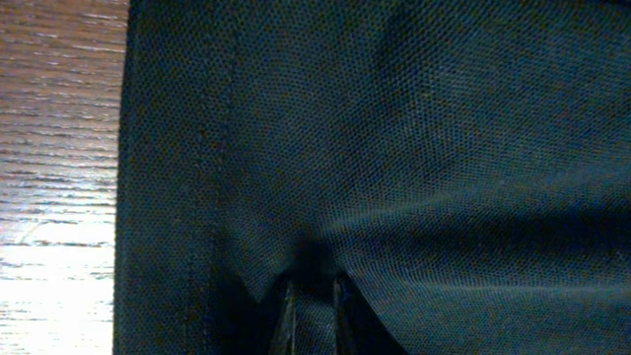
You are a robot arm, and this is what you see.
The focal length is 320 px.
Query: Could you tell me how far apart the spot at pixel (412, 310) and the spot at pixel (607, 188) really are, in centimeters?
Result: roughly 6.5 cm
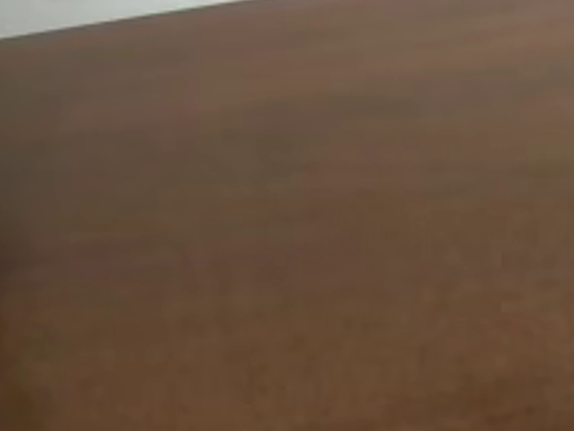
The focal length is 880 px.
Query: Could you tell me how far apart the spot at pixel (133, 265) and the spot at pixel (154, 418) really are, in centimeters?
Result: roughly 8.9 cm
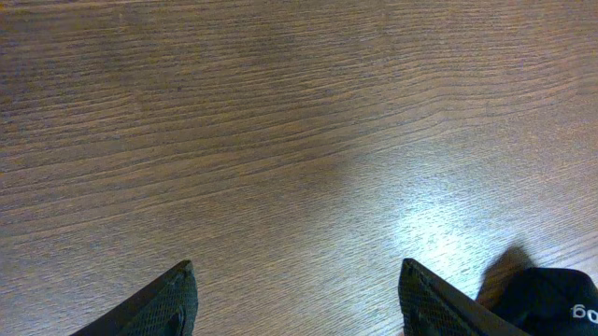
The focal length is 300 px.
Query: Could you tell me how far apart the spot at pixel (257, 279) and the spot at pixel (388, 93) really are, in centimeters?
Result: roughly 14.8 cm
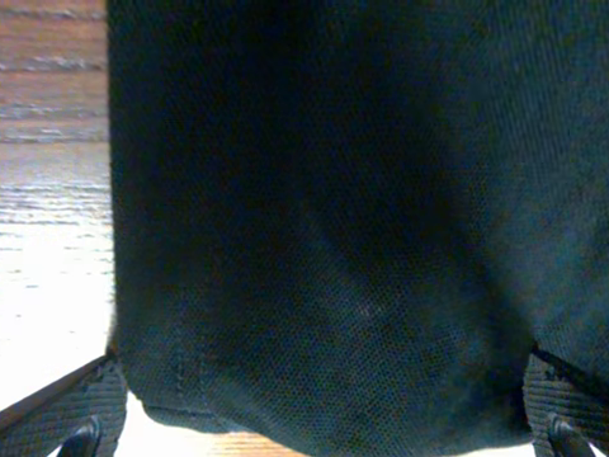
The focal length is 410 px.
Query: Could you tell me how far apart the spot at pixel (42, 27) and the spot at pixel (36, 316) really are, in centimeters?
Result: roughly 5.9 cm
